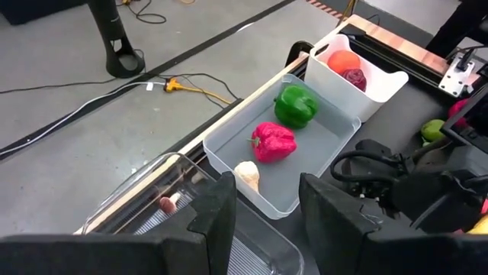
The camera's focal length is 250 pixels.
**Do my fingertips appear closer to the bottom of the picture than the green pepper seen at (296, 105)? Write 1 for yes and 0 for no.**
1.

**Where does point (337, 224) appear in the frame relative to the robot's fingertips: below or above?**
Point (337, 224) appears below the robot's fingertips in the frame.

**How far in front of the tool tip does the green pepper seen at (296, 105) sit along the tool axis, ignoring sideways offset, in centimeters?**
37.5 cm more.

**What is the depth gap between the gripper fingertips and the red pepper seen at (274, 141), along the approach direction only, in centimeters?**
Estimated 31.1 cm.

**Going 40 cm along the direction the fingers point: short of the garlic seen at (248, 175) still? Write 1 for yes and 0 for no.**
0

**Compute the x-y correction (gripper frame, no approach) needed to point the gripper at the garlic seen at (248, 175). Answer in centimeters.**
In the end effector's frame, pointing the fingers straight at the garlic seen at (248, 175) calls for a shift of 0.8 cm to the left and 14.5 cm down.

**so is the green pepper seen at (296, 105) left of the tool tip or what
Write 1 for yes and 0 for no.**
0

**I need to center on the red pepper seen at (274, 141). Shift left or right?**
I'd say right.

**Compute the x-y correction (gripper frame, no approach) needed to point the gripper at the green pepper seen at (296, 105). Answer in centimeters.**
Shift 8.7 cm to the right and 4.6 cm down.

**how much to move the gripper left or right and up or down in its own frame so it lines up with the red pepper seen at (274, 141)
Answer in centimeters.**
The sideways and vertical offset from the gripper's axis to the red pepper seen at (274, 141) is 3.8 cm to the right and 9.6 cm down.

